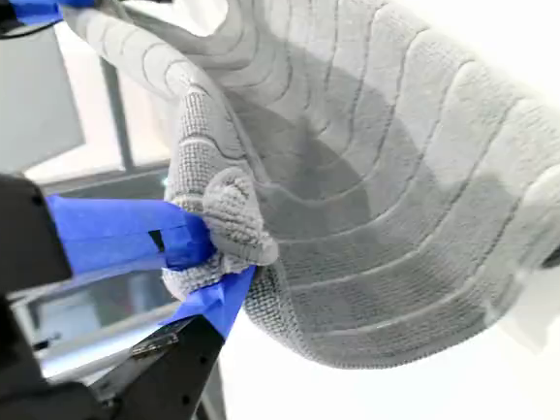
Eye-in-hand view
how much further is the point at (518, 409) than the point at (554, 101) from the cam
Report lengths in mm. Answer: Roughly 41 mm
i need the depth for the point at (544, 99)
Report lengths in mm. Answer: Roughly 139 mm
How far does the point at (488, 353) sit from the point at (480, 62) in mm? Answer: Roughly 119 mm
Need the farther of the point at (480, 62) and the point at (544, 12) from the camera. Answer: The point at (480, 62)
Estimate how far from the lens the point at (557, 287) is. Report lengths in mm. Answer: Roughly 150 mm
